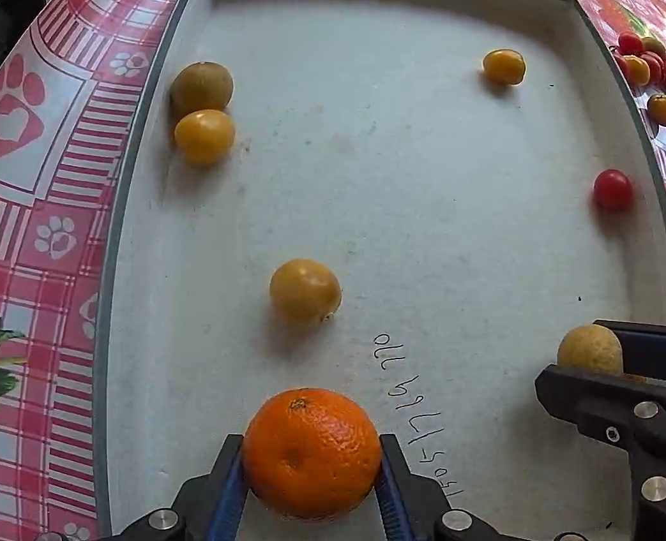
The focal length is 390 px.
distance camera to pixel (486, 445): 13cm.
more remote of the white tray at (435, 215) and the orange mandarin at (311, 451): The white tray.
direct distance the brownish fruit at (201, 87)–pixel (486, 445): 17cm.
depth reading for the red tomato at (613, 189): 15cm.
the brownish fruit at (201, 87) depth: 14cm.
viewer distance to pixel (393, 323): 13cm.
